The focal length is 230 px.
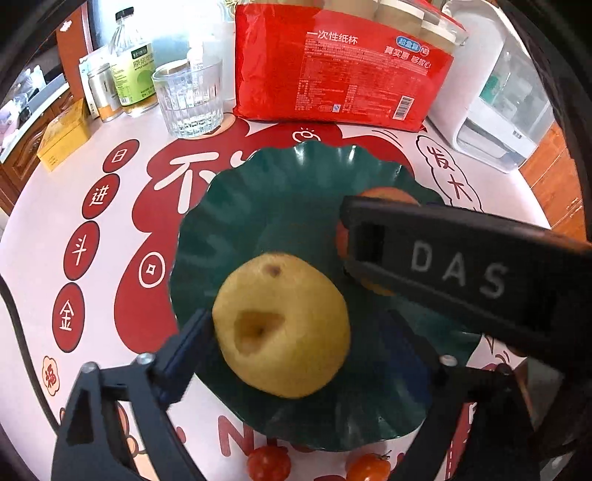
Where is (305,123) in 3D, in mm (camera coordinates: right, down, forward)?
(13, -161, 255)

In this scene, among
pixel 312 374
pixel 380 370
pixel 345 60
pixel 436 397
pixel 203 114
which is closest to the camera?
pixel 436 397

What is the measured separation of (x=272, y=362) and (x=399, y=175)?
0.194m

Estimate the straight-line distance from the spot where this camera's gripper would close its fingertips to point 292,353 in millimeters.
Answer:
46

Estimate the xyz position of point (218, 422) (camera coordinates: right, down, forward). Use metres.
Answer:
(-0.048, 0.110, 0.109)

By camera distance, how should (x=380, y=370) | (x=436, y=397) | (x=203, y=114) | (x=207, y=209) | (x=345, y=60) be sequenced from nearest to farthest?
(x=436, y=397) → (x=380, y=370) → (x=207, y=209) → (x=345, y=60) → (x=203, y=114)

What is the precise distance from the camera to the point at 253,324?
0.309ft

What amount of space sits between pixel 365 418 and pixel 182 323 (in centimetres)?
12.2

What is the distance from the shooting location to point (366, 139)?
0.255m

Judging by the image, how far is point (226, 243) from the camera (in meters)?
0.150

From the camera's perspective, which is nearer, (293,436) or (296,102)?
(293,436)

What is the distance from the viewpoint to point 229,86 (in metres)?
0.221

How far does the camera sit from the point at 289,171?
18.1cm

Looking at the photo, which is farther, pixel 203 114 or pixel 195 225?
pixel 203 114

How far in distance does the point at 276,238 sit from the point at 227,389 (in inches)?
4.18

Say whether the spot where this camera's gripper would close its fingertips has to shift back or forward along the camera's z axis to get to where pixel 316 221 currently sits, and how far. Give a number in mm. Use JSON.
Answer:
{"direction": "forward", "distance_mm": 43}

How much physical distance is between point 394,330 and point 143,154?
294 millimetres

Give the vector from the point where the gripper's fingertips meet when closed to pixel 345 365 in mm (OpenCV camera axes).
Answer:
(33, 39, 1)

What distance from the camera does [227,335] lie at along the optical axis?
9.6cm

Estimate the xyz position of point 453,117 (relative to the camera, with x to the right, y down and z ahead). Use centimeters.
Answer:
(25.1, -21.2, 24.7)

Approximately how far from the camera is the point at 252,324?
9.4 cm

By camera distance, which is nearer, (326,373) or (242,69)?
(326,373)

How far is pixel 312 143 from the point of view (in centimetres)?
19.1

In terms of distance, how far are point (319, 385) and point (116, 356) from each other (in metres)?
0.146

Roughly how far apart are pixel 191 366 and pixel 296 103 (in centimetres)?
26.2

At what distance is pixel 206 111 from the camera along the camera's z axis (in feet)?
0.696

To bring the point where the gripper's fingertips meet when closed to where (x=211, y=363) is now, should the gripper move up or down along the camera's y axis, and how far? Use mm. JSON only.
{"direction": "down", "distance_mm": 26}
